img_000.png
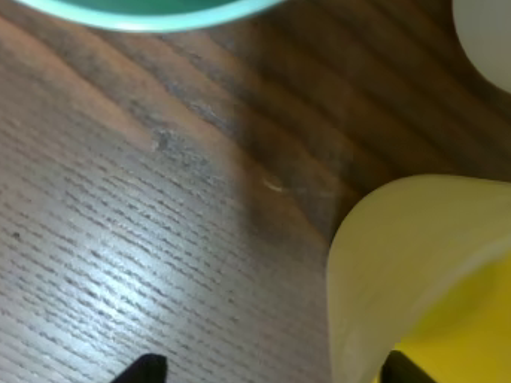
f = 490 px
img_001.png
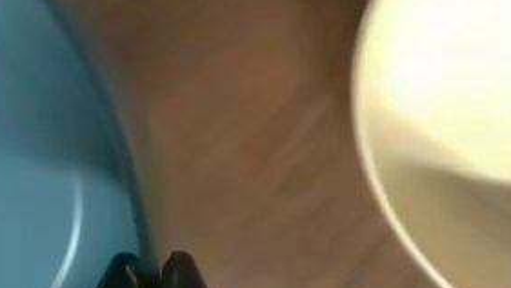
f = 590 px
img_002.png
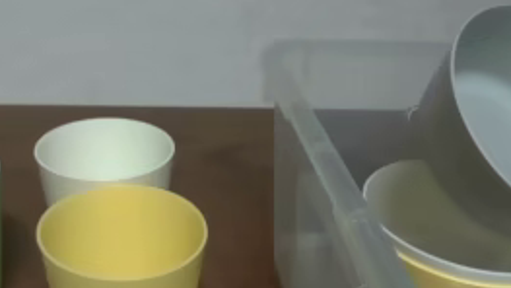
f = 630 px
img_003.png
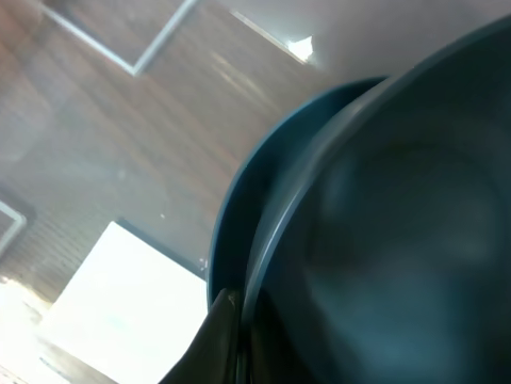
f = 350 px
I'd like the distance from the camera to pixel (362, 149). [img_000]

5.8 inches

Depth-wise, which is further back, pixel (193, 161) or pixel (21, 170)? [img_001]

pixel (193, 161)

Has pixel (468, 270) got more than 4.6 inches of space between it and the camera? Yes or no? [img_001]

yes

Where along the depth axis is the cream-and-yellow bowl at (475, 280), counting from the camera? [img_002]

11.2 inches

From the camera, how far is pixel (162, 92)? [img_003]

7.9 inches

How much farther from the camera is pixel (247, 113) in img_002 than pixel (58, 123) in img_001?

18.7 inches

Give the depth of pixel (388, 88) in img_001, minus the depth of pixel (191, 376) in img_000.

3.3 inches

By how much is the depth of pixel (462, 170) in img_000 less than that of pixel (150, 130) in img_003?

2.0 inches

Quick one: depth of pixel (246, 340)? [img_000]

6.3 inches

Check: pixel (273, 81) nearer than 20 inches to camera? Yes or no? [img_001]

yes

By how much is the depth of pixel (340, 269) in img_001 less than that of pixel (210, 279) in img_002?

4.6 inches

